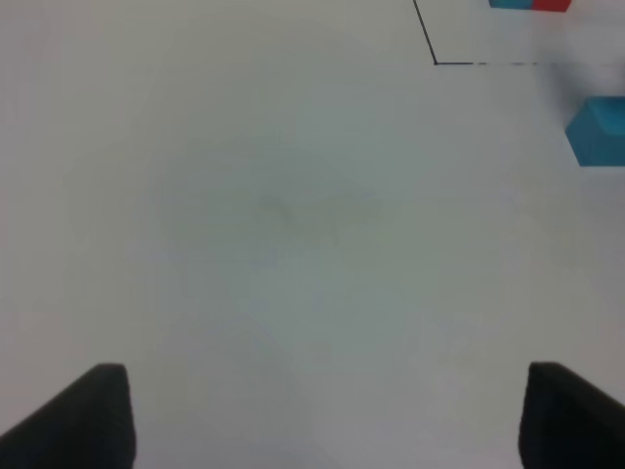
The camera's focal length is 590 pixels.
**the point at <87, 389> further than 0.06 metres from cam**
yes

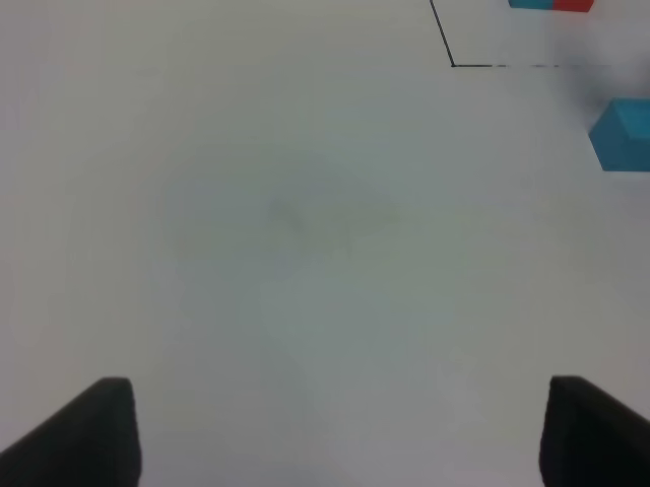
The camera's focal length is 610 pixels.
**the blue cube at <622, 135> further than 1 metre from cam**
no

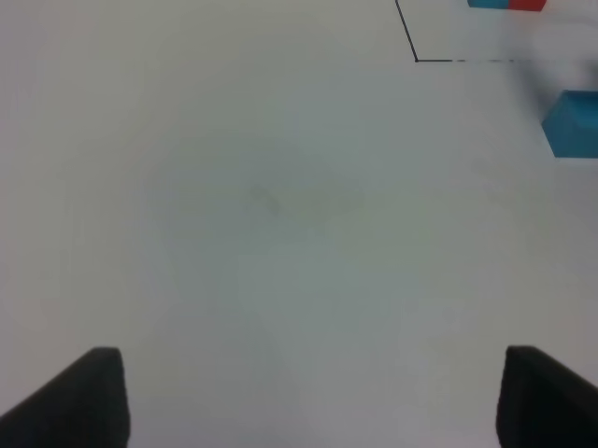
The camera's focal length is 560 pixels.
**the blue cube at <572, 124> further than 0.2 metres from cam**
yes

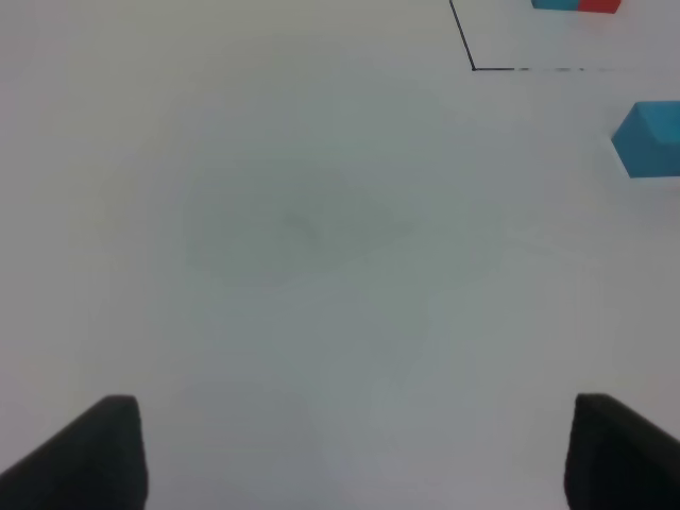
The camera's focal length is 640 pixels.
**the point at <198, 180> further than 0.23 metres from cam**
yes

